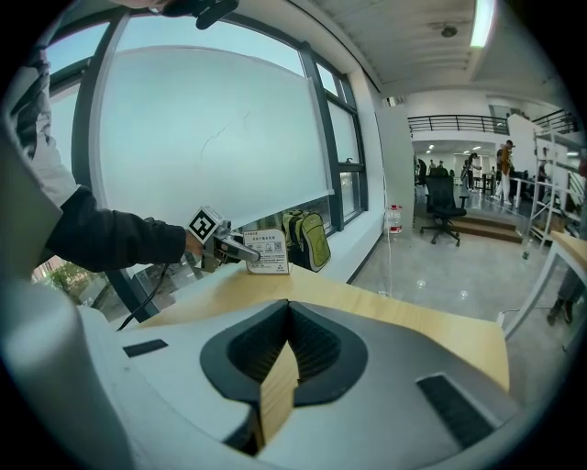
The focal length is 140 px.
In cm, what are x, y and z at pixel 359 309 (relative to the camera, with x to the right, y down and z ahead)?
(12.3, 13.5, 21.4)

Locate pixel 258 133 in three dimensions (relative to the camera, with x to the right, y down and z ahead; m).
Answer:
(-0.204, -0.647, 0.766)

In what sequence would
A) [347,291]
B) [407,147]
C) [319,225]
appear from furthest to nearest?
[407,147] → [319,225] → [347,291]

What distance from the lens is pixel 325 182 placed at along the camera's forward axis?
1288mm

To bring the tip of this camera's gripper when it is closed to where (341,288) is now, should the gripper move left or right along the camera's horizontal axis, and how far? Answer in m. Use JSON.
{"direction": "right", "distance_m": 0.115}

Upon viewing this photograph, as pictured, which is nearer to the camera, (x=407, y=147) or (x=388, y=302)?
(x=388, y=302)

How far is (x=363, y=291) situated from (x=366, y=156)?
6.818 ft

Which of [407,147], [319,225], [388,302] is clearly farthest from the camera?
[407,147]

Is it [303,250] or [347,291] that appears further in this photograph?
[303,250]

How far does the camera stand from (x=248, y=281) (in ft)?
1.151

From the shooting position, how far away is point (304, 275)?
33.5 centimetres

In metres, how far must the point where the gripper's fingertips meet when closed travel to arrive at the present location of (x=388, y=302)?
0.225

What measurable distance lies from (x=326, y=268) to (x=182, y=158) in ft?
3.402

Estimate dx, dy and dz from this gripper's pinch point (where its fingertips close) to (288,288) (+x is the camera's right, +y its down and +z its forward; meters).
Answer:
(0.003, 0.071, 0.196)

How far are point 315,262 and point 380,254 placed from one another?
3.742 ft

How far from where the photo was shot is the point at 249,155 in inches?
29.80

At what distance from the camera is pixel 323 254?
878 millimetres

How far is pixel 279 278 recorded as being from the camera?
0.341m

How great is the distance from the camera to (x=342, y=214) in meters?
1.389

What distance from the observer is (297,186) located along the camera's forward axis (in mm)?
1060

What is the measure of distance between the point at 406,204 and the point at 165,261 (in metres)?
2.266

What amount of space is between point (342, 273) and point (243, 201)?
88.1 cm

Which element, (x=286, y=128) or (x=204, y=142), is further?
(x=286, y=128)

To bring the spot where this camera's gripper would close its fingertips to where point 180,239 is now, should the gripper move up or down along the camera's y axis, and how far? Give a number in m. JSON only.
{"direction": "up", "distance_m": 0.042}

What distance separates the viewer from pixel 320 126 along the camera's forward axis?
1105 mm

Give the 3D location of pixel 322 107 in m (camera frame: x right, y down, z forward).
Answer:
(0.306, -1.196, 1.025)

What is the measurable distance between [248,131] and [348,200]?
4.891ft
